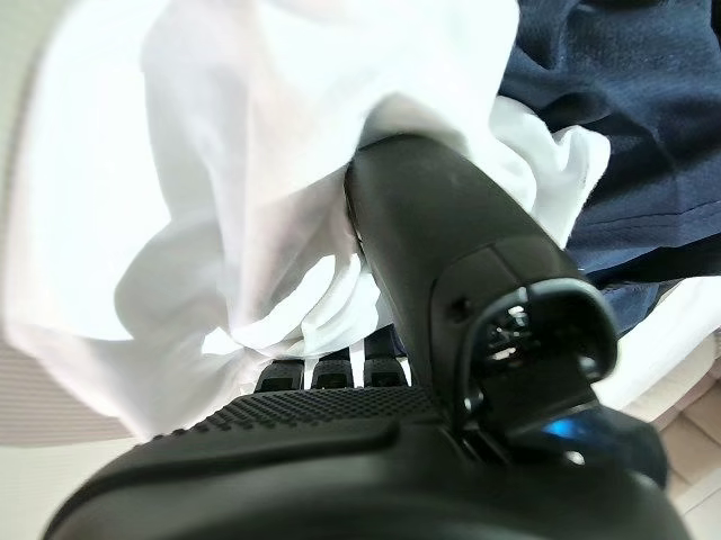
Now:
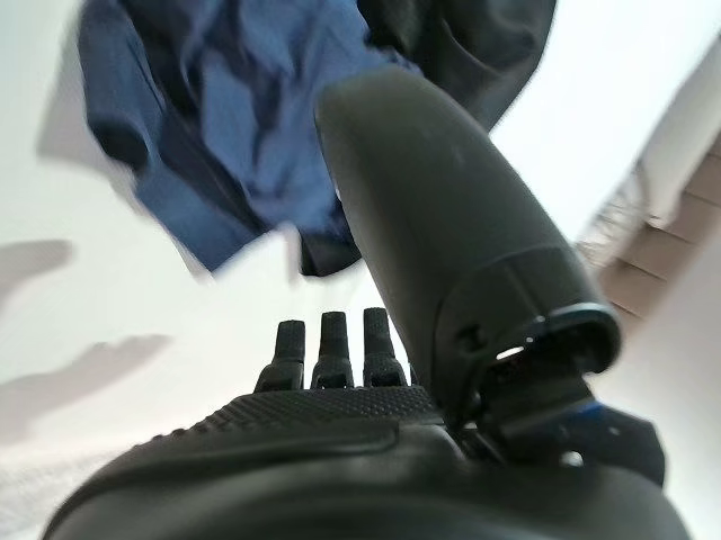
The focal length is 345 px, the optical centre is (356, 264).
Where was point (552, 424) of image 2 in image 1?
on the gripper
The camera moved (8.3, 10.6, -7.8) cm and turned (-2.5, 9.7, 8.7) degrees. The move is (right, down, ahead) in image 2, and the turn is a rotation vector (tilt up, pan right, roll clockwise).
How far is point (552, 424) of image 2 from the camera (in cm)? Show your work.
In image 1: it moves with the camera, so can't triangulate
Depth: about 5.3 cm
